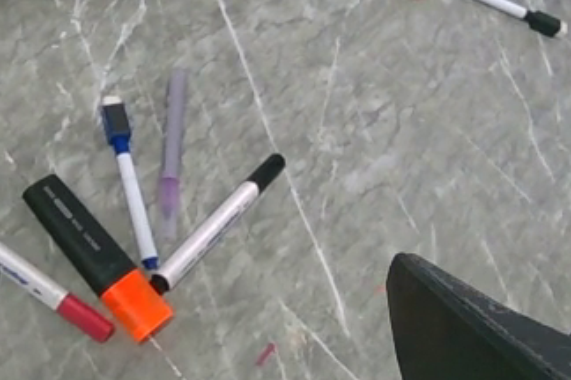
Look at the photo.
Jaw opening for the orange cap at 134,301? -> 24 mm
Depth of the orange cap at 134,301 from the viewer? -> 371 mm
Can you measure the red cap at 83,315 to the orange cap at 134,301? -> 28 mm
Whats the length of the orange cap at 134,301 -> 33 mm
